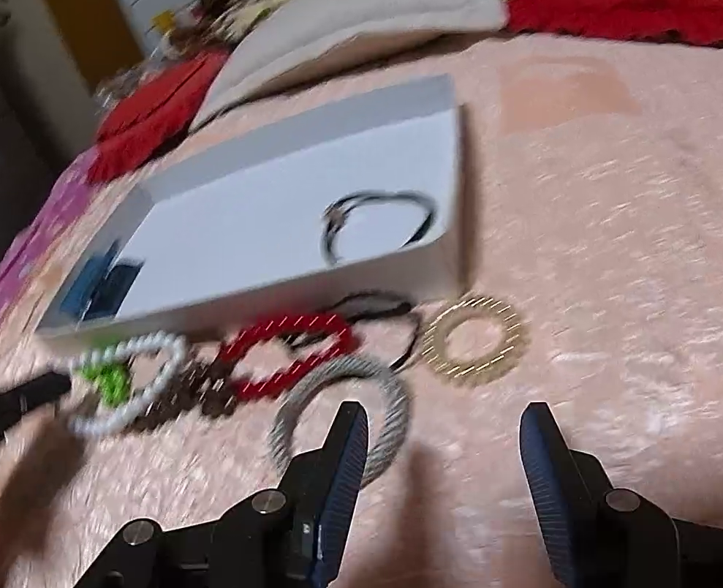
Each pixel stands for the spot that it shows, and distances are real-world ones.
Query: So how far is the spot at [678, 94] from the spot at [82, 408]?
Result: 47.3 cm
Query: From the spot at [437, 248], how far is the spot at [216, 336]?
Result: 13.5 cm
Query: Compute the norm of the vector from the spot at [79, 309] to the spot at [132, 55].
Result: 136.7 cm
